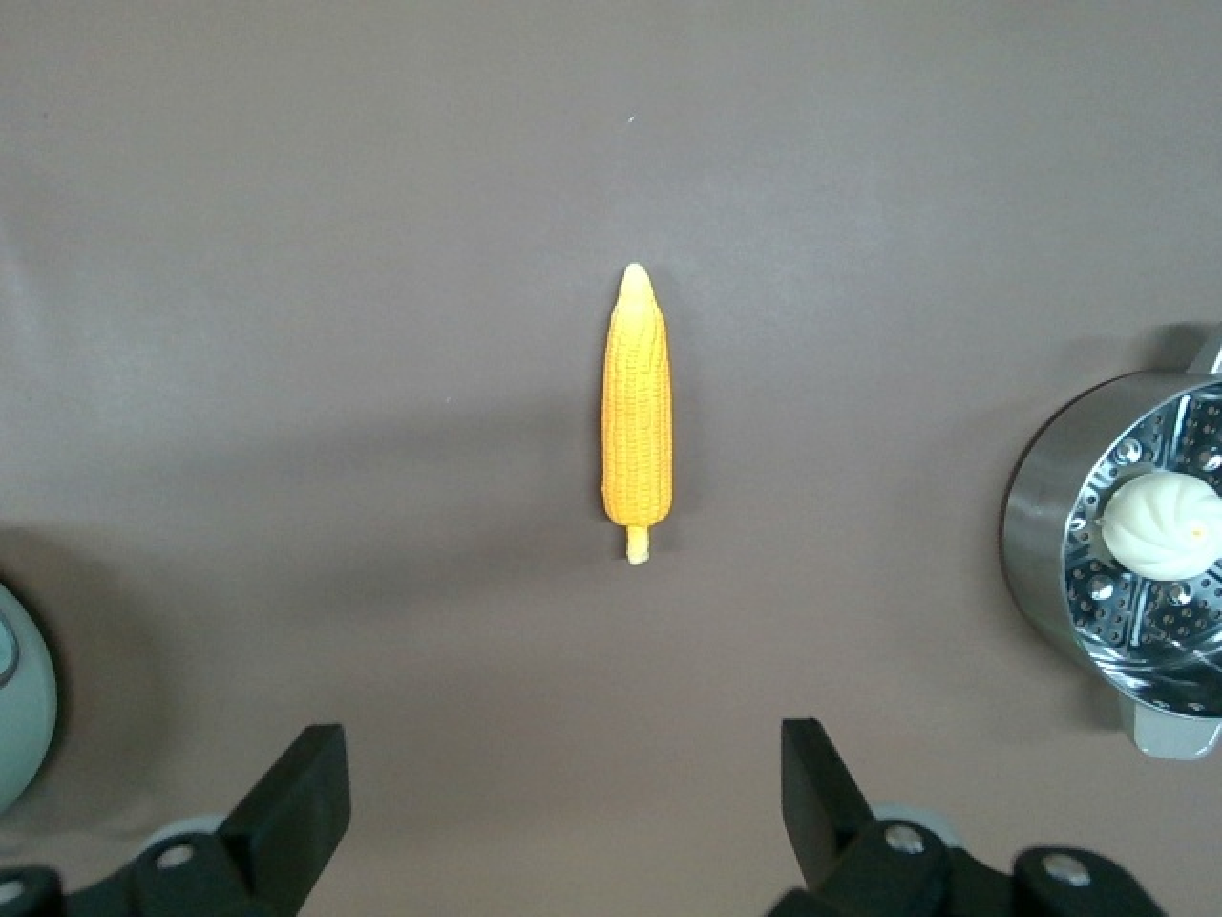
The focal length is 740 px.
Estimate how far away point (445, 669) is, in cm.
57.5
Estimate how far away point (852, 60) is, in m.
0.50
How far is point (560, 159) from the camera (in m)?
0.51
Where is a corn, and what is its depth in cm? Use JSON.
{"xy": [634, 367], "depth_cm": 49.8}
